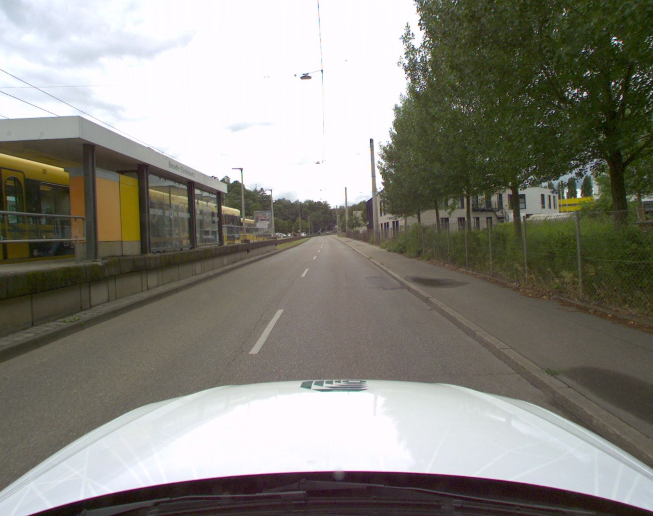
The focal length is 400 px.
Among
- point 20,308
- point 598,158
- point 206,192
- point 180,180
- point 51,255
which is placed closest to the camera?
point 20,308

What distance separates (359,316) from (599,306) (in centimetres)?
386

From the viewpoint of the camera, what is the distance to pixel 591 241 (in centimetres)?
709

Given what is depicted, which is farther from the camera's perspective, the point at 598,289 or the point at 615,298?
the point at 598,289

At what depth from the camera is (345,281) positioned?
1243cm

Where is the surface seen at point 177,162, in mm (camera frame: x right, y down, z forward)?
(-4600, -2907, 12215)

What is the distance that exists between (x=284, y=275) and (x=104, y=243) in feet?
21.4

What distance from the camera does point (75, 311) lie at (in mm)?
7285

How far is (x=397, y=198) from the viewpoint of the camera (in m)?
24.1

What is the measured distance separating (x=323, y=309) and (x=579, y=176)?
6601 mm

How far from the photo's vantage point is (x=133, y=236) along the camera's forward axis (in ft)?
32.7

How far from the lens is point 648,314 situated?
18.8ft

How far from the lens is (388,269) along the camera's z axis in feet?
48.6

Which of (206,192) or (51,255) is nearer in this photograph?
(51,255)

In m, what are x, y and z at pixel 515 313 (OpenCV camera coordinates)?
(3.04, 0.87, 6.54)

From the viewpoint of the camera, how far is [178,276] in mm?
12225

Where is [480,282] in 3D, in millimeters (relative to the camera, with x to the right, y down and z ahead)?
(3864, 599, 10130)

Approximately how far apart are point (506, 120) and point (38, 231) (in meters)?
11.3

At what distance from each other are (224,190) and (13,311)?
12058 mm

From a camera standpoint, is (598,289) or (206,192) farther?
(206,192)

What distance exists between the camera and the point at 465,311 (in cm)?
685

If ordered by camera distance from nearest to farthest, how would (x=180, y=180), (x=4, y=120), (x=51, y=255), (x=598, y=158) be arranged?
(x=4, y=120) < (x=598, y=158) < (x=51, y=255) < (x=180, y=180)

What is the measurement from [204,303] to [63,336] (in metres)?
2.94
